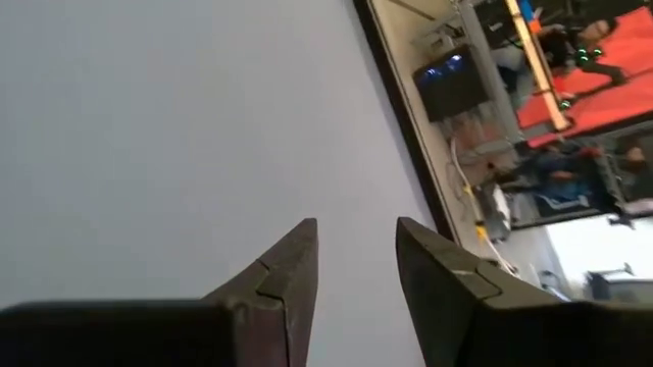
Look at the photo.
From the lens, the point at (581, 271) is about 152.8 inches away.
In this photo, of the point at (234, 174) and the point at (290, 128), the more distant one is the point at (290, 128).
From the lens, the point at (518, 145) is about 116.6 inches away.
